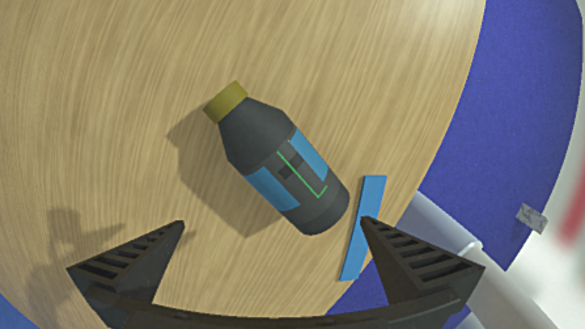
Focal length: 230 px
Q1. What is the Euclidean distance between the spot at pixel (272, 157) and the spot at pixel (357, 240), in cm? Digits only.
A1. 15.0

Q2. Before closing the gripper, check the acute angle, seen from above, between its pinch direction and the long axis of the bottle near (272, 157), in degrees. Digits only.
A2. 53

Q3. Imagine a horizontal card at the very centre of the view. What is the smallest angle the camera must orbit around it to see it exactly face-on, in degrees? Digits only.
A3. 22

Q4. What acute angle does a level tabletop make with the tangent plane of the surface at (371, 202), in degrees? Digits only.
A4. 0

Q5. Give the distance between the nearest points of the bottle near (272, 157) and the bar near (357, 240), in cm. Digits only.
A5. 2.9

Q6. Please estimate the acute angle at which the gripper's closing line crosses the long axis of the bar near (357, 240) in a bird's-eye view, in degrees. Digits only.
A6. 84

